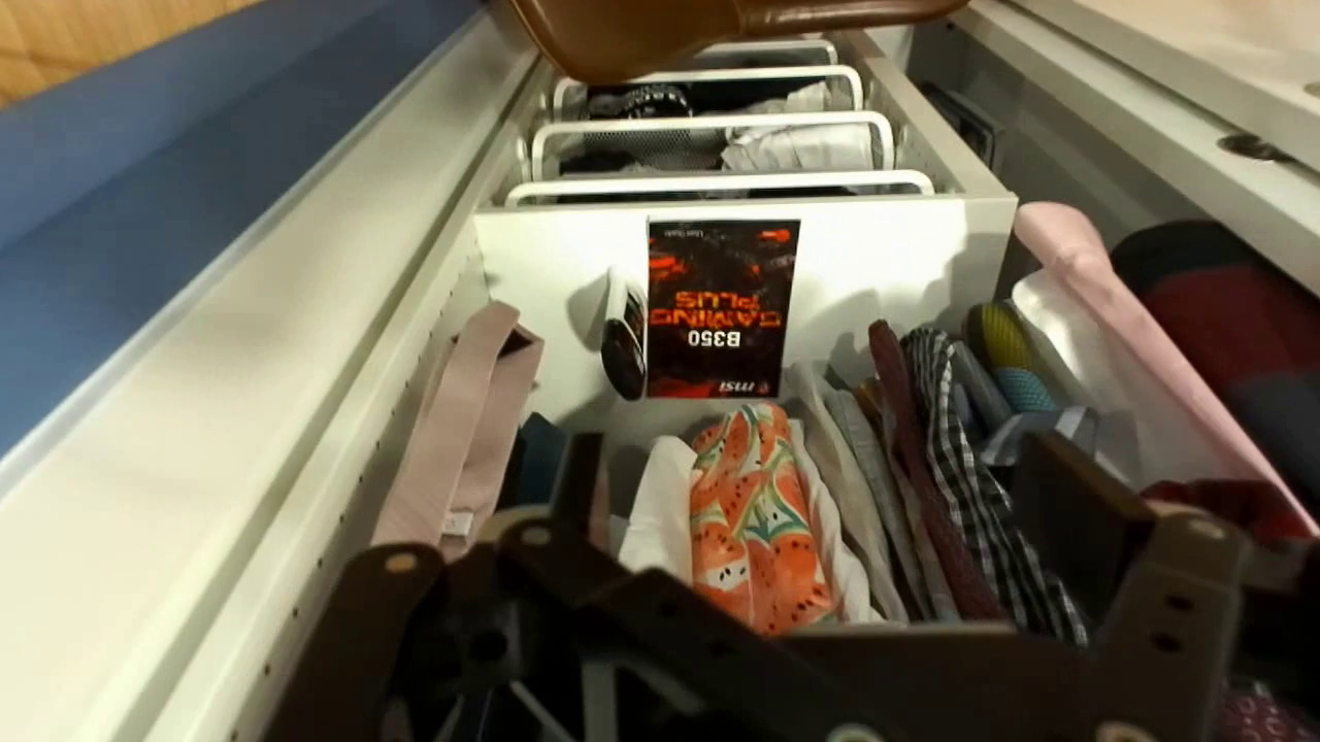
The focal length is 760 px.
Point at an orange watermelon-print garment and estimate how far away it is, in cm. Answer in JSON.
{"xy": [758, 575], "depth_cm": 55.8}
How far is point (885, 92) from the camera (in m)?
0.96
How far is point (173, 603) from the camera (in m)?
0.33
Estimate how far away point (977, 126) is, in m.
1.20
